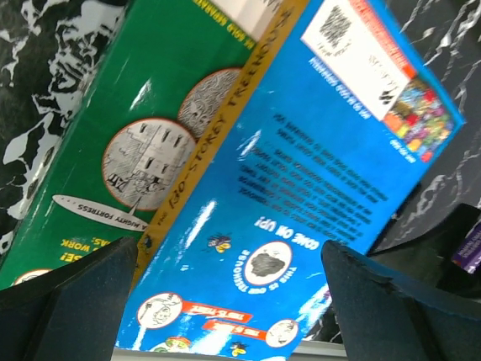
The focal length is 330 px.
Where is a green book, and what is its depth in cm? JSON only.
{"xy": [175, 59], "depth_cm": 13.0}
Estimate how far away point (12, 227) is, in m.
0.16
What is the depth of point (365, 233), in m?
0.20
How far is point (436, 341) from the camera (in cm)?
6.9
